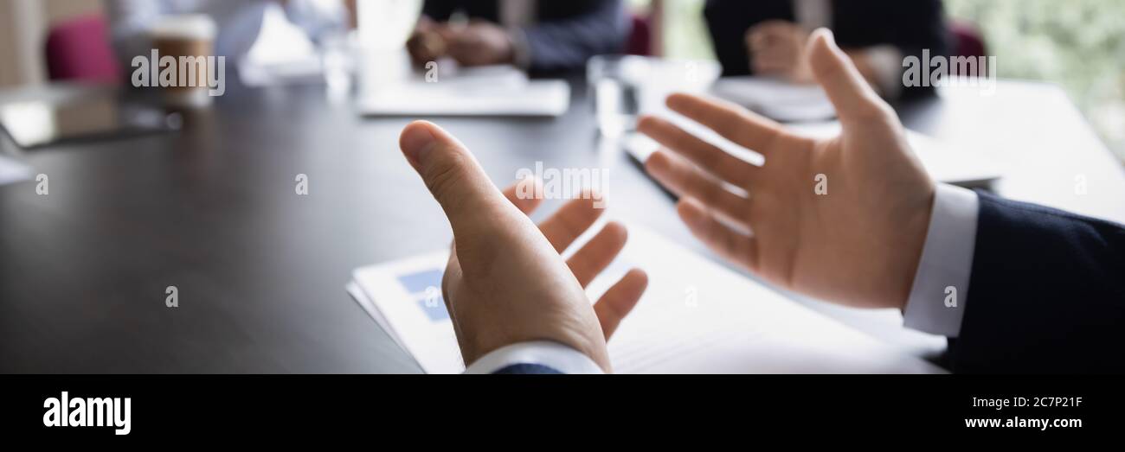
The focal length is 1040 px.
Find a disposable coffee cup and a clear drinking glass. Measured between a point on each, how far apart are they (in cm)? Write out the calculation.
Disposable coffee cup: pixel (183, 51), depth ≈ 121.3 cm
Clear drinking glass: pixel (617, 92), depth ≈ 110.8 cm
Offset in the image plane ≈ 50.5 cm
Depth offset = 121.3 - 110.8 = 10.5 cm
Distance = √(offset in the image plane² + depth offset²) = √(50.5² + 10.5²) = 51.6 cm
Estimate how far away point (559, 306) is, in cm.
50.2
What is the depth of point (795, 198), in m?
0.70
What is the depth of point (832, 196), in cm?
67.0
